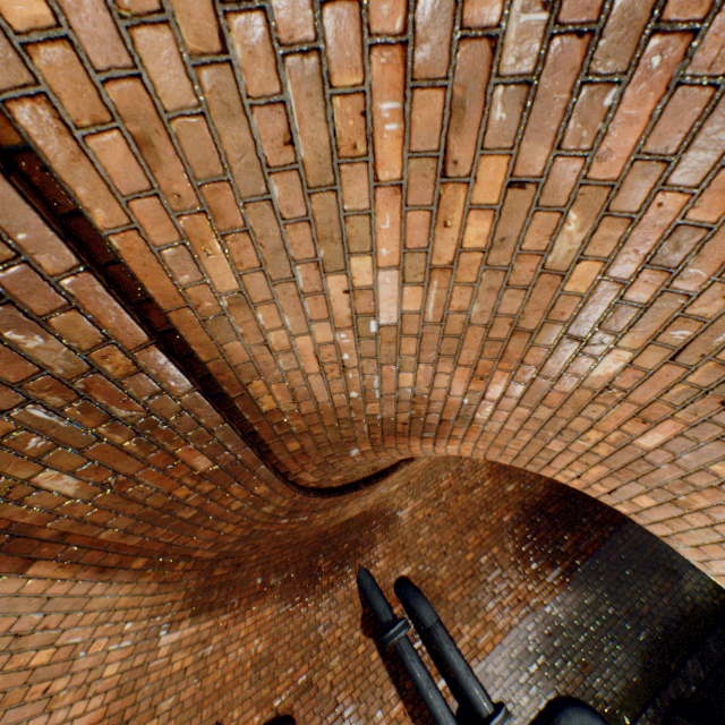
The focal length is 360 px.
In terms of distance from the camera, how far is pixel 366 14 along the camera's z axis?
2.36 ft

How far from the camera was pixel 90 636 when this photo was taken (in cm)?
226

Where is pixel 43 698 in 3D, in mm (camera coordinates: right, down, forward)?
(-1828, 1926, 2078)

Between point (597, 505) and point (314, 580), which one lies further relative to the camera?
point (597, 505)

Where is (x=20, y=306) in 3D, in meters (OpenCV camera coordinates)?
(-0.83, -0.14, 0.88)

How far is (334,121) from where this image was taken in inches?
34.6

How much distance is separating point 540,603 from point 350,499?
4.31 metres

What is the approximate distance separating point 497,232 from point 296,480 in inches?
99.5

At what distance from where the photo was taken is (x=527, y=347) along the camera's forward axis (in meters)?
1.56

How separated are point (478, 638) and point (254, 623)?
3646mm

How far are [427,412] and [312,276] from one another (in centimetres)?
129

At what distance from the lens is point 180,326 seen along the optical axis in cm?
130

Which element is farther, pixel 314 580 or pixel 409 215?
pixel 314 580

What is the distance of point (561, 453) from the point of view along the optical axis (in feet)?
7.27

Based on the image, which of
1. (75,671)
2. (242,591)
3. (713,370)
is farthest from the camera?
(242,591)

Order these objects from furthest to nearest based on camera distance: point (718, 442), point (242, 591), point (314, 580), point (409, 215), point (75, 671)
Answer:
point (314, 580) → point (242, 591) → point (75, 671) → point (718, 442) → point (409, 215)

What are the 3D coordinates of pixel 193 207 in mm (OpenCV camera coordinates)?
(-463, -423, 991)

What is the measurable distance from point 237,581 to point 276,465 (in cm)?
194

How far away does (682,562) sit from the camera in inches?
240

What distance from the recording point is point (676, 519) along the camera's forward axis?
2021 mm

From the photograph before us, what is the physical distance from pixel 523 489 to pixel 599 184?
666 cm

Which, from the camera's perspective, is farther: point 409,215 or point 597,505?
point 597,505

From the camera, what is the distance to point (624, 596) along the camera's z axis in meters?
5.89
